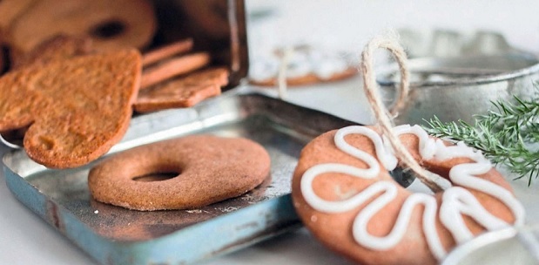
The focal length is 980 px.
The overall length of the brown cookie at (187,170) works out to 7 centimetres.
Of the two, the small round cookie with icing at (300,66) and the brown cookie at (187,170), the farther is the small round cookie with icing.
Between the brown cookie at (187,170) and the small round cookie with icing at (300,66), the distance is 17 centimetres.
